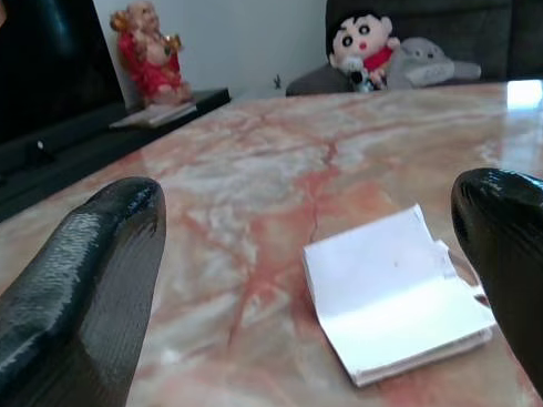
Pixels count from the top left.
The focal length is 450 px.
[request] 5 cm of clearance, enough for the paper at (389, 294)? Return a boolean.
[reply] False
